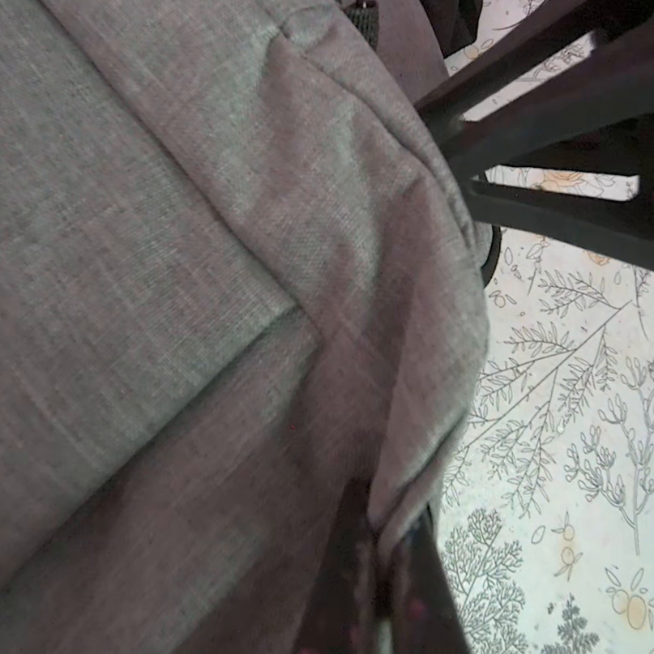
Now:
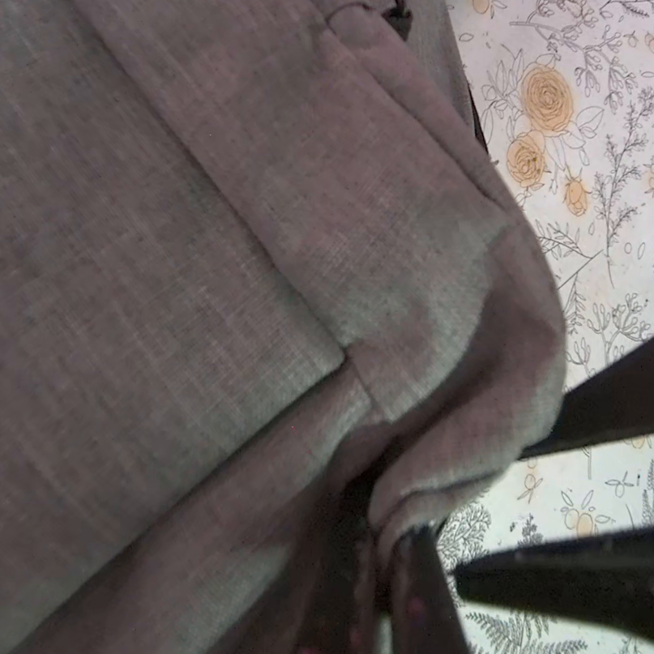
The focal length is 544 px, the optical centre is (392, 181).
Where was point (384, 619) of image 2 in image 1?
on the gripper
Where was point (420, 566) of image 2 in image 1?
on the gripper
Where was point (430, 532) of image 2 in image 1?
on the gripper
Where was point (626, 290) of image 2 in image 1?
out of view
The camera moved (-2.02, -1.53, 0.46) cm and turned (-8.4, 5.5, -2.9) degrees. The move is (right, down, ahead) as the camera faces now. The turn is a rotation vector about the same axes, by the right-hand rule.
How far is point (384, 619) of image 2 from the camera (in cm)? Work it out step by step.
In image 1: it moves with the camera, so can't triangulate
Estimated depth ≈ 6.8 cm
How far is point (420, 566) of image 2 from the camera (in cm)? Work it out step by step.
In image 1: it moves with the camera, so can't triangulate
Estimated depth ≈ 7.1 cm
